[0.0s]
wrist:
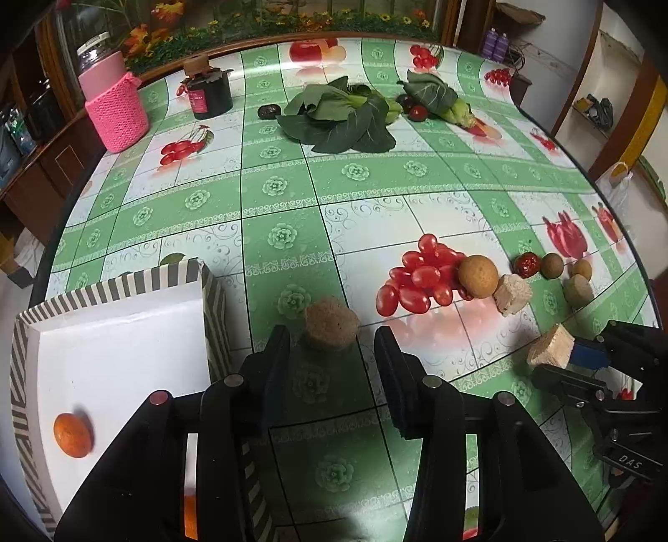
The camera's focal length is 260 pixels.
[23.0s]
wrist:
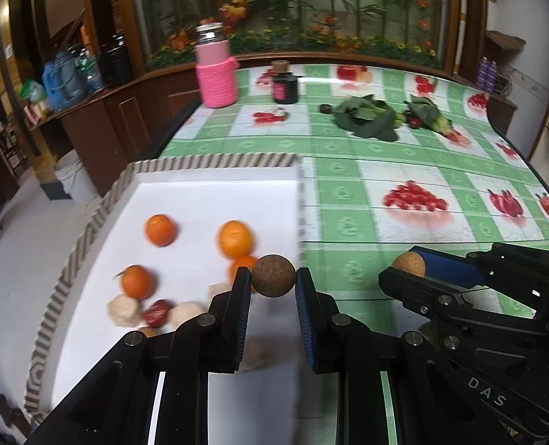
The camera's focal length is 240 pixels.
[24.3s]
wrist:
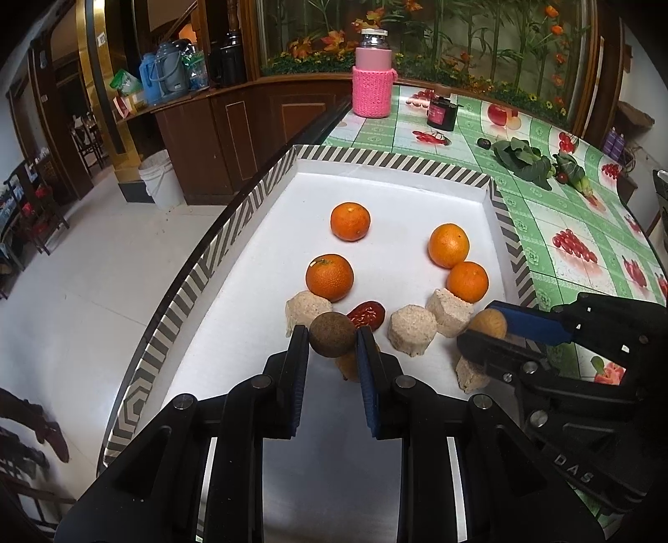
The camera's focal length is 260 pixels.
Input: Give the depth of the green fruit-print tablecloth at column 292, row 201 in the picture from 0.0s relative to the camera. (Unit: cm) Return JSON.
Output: {"answer_cm": 18.9}
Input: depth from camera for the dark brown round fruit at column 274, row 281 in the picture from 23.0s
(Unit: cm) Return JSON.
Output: {"answer_cm": 11.4}
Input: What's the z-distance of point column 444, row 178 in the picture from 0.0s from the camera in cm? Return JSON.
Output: {"answer_cm": 21.2}
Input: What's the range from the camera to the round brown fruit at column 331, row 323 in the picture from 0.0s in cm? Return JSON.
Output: {"answer_cm": 13.0}
